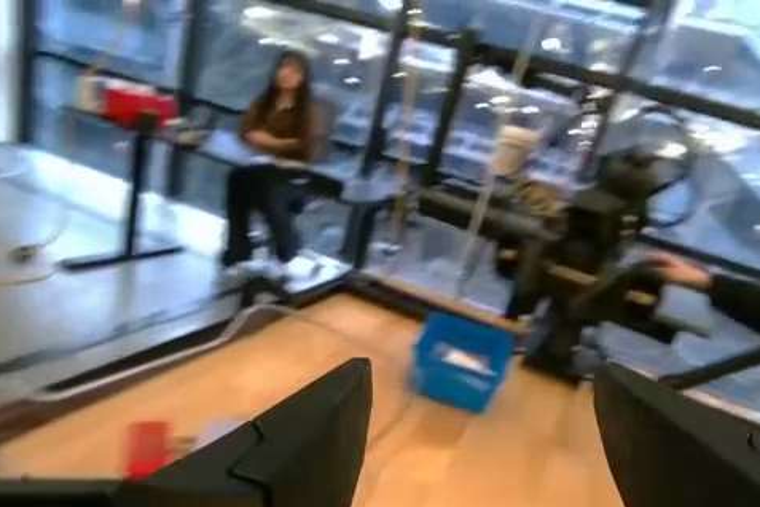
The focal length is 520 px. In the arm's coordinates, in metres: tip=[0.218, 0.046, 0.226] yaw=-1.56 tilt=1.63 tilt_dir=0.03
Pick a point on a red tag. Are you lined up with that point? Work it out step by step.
Red tag: pixel (147, 432)
Spot straight below the gripper: below the image
Gap right in the image ~ -0.156 m
Gap up in the image ~ 0.215 m
Image right, in the arm's axes = (cos(yaw), sin(yaw)) = (cos(-1.56), sin(-1.56)) = (0.011, -1.000)
Image up, in the arm's axes = (-sin(yaw), cos(yaw)) = (1.000, 0.011)
Move = gap right * image right + gap up * image up = -0.156 * (0.011, -1.000) + 0.215 * (1.000, 0.011) = (0.213, 0.158) m
Target = tip + move = (0.218, 0.046) + (0.213, 0.158) = (0.431, 0.204) m
Length of the move = sqrt(0.213**2 + 0.158**2) = 0.265 m
Lined up (within 0.02 m)? 0.265 >= 0.02, so no
